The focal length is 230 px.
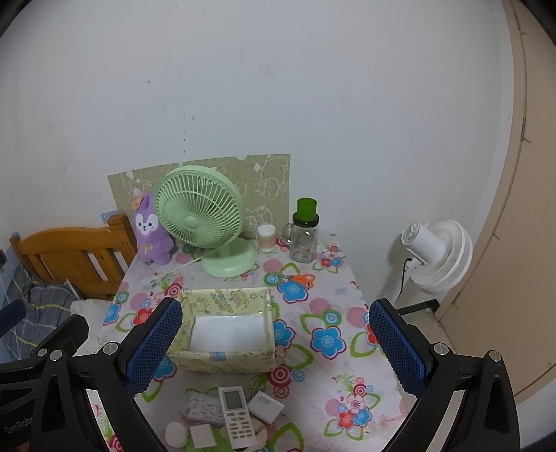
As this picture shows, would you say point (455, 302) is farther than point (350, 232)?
Yes

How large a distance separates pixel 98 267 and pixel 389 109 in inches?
50.02

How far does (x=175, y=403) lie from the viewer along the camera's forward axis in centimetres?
30.5

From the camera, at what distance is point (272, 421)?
0.278 metres

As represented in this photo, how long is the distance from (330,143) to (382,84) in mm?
259

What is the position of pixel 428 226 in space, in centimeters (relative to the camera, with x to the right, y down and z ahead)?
(55.3, -0.6, 69.6)

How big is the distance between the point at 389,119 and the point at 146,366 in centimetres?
76.5

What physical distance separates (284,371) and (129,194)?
0.688m

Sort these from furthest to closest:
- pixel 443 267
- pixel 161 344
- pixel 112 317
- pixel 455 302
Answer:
pixel 455 302
pixel 443 267
pixel 112 317
pixel 161 344

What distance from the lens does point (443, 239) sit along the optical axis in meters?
0.658

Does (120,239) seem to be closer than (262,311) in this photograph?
No

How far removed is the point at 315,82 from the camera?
0.520 meters

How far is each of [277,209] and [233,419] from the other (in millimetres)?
593

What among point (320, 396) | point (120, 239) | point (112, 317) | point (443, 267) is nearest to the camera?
point (320, 396)

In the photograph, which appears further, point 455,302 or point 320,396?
point 455,302

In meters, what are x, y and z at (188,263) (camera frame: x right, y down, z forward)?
(-0.280, 0.114, 0.659)

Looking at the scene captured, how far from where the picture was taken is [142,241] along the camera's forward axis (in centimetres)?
60.8

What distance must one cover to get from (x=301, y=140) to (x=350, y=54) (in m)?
0.308

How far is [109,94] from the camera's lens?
438mm

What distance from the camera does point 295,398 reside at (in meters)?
0.333

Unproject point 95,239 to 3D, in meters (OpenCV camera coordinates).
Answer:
(-0.696, 0.044, 0.650)

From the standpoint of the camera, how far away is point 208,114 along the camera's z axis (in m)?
0.540

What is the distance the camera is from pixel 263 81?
0.509m
